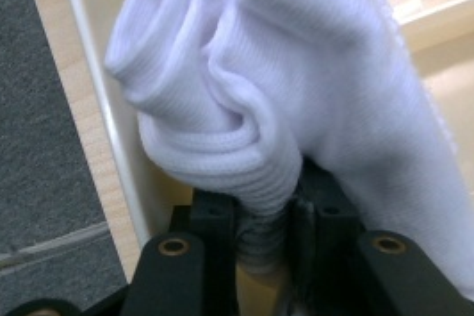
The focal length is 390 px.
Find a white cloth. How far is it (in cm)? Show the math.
Pixel: (259, 63)
Edge pixels: (197, 187), (423, 90)
Apparent size = sqrt((423 - 197)**2 + (187 - 90)**2) = 246 px
Actual size ~ 5.1 cm
Depth = focal length * actual size / apparent size = 390 * 5.1 / 246 = 8.1 cm
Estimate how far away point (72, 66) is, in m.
0.162
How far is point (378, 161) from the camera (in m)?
0.081
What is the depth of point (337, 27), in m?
0.072
